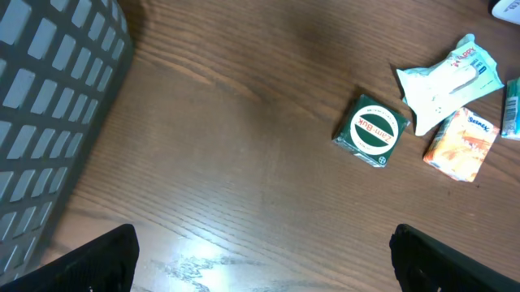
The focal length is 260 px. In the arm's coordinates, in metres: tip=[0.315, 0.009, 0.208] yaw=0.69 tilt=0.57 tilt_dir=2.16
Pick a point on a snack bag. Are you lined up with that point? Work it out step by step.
Snack bag: pixel (465, 138)
Going straight down, the gripper lands at: (249, 194)
Error right in the picture ≈ 0.244 m
Error up in the picture ≈ 0.067 m
Picture right, in the arm's axes = (cos(yaw), sin(yaw)) = (cos(0.69), sin(0.69)) = (0.771, 0.637)
Picture up, in the arm's axes = (-sin(yaw), cos(yaw)) = (-0.637, 0.771)
Move = error right × picture right + error up × picture up = 0.244 × (0.771, 0.637) + 0.067 × (-0.637, 0.771) = (0.145, 0.207) m
Goal = tip + move = (0.315, 0.009) + (0.145, 0.207) = (0.460, 0.216) m
Distance to move = √(0.145² + 0.207²) = 0.253 m
Lined up (within 0.02 m)? 0.253 ≥ 0.02, so no
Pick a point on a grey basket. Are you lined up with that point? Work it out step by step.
Grey basket: pixel (67, 49)
Going straight down, the gripper lands at: (249, 194)
Error right in the picture ≈ -0.140 m
Error up in the picture ≈ 0.116 m
Picture right, in the arm's axes = (cos(yaw), sin(yaw)) = (cos(0.69), sin(0.69)) = (0.771, 0.637)
Picture up, in the arm's axes = (-sin(yaw), cos(yaw)) = (-0.637, 0.771)
Move = error right × picture right + error up × picture up = -0.140 × (0.771, 0.637) + 0.116 × (-0.637, 0.771) = (-0.182, 0.000) m
Goal = tip + move = (0.315, 0.009) + (-0.182, 0.000) = (0.133, 0.009) m
Distance to move = √((-0.182)² + 0.000²) = 0.182 m
Lined up (within 0.02 m)? 0.182 ≥ 0.02, so no
